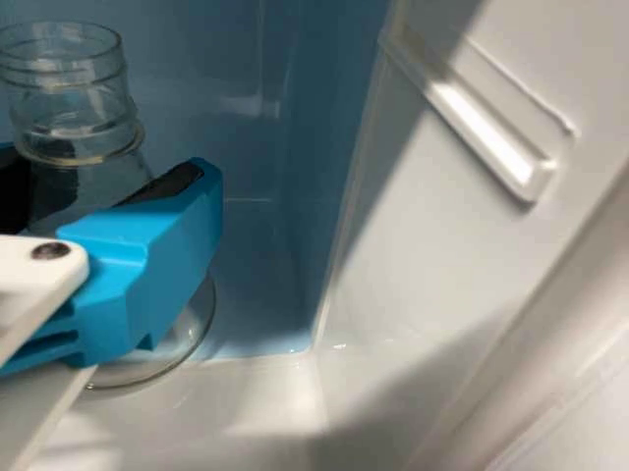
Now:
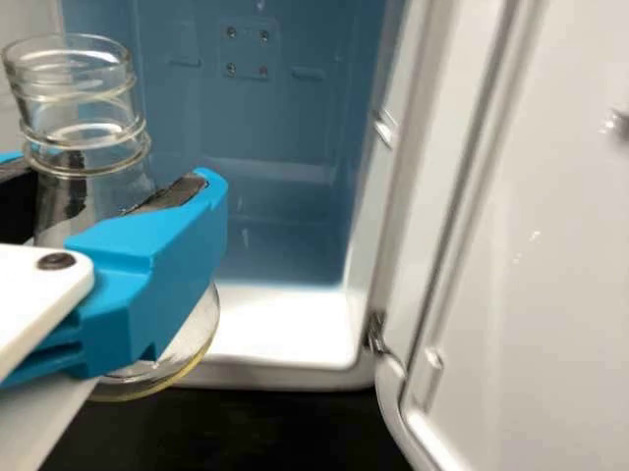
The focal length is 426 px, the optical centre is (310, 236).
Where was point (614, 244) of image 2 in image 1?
out of view
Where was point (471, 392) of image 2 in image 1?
out of view
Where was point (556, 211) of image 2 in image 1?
out of view
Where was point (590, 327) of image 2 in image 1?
out of view
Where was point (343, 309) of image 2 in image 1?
[320, 394]
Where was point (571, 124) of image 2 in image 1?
out of view
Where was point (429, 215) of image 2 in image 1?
out of view
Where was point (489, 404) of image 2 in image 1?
out of view
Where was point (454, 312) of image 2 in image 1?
out of view
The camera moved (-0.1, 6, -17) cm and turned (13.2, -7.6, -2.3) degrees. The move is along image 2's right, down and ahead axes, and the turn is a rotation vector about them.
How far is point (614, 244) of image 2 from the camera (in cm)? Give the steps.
In image 1: out of view, so can't triangulate
Estimated depth ≈ 14.8 cm
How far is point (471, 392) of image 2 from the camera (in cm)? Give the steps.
In image 1: out of view, so can't triangulate
Estimated depth ≈ 21.8 cm
